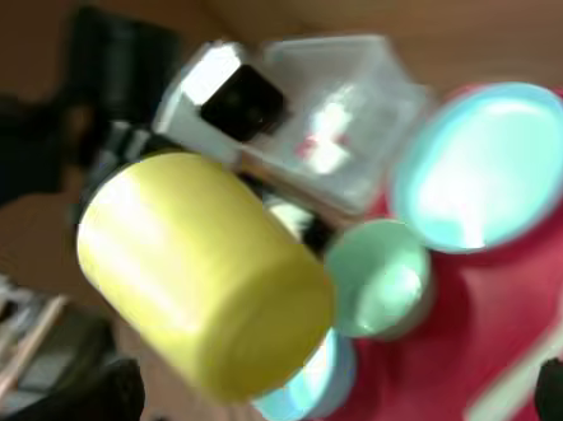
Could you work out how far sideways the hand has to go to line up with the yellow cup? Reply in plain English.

Seen from the wrist camera, the yellow cup is offset from the fingertips by 2.2 inches left.

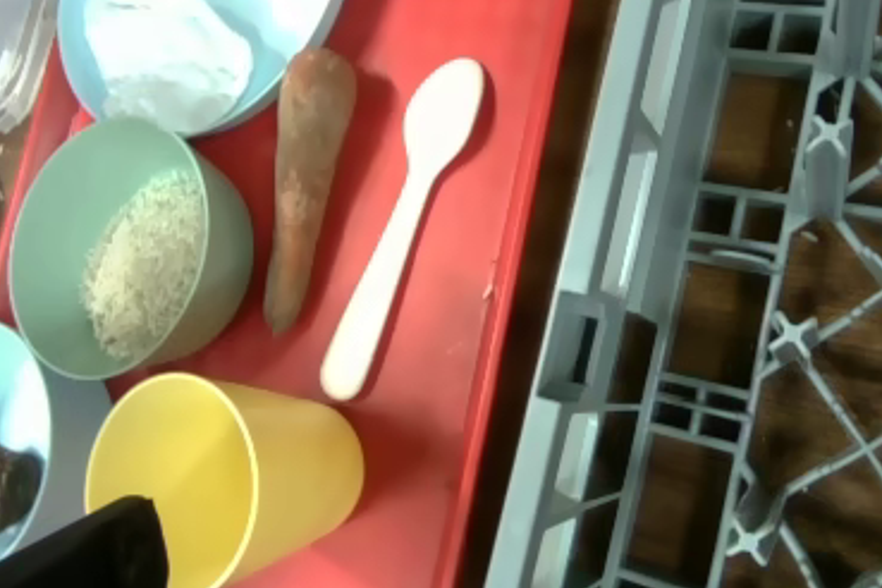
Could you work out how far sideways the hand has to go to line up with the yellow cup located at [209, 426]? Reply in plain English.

Seen from the wrist camera, the yellow cup is offset from the fingertips by 4.9 inches left.

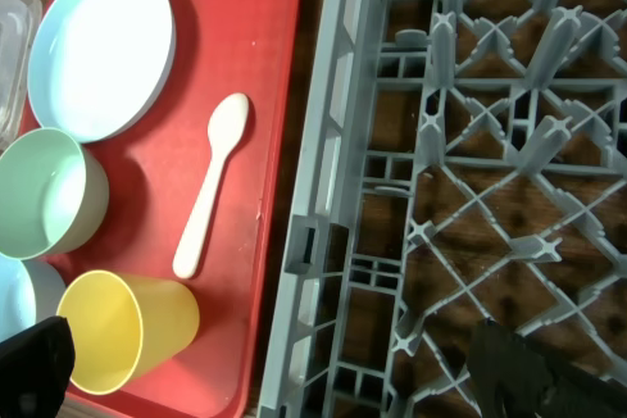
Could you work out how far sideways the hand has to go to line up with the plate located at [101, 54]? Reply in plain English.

Seen from the wrist camera, the plate is offset from the fingertips by 6.8 inches left.

